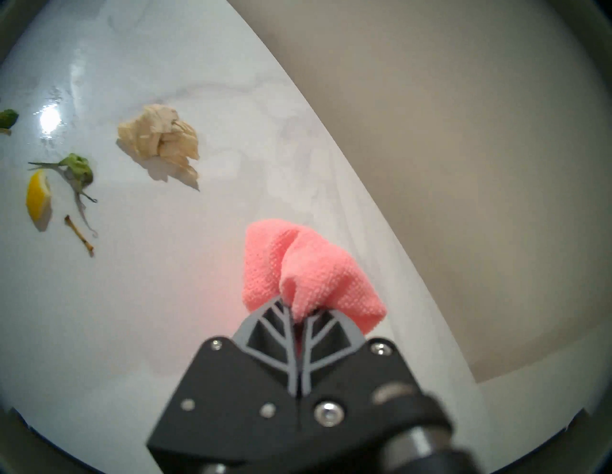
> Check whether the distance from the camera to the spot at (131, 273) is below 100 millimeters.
nope
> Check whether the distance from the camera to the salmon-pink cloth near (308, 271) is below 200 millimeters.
yep
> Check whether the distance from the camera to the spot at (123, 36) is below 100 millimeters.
nope
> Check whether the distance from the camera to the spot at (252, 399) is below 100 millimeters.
yep
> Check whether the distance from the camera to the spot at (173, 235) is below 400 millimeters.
yep
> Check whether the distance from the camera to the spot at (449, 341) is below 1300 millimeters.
yep
